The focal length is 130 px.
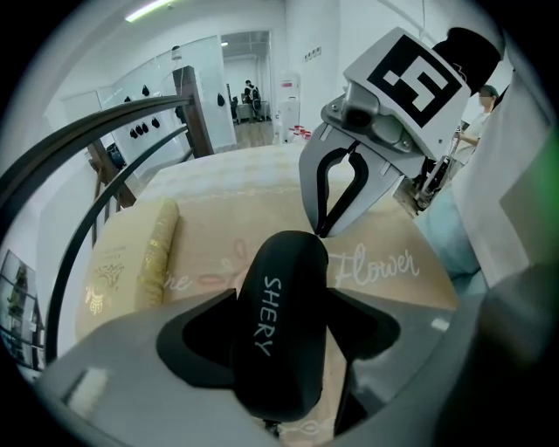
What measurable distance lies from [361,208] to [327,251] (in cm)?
6.5

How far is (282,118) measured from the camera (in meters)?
1.720

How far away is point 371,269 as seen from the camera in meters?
0.136

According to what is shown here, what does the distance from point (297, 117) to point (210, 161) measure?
6.972 ft

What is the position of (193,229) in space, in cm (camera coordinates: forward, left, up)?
(17.7, 13.3, -0.6)

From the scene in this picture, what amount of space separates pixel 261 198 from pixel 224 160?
0.212 metres

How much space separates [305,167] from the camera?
0.121 m

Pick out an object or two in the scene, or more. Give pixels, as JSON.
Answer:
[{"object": "black glasses case", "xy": [281, 323]}]

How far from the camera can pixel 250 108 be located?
135.30 inches

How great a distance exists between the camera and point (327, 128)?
0.101 meters

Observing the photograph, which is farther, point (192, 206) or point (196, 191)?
point (196, 191)

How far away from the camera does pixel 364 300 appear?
0.077 m

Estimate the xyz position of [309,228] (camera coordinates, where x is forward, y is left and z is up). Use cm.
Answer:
(17.6, -3.8, -0.4)

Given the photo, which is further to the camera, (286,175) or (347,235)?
(286,175)

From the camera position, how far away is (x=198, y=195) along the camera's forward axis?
22.9cm

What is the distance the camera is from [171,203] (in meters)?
0.168

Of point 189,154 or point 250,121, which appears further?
point 250,121

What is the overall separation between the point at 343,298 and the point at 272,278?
0.058 metres
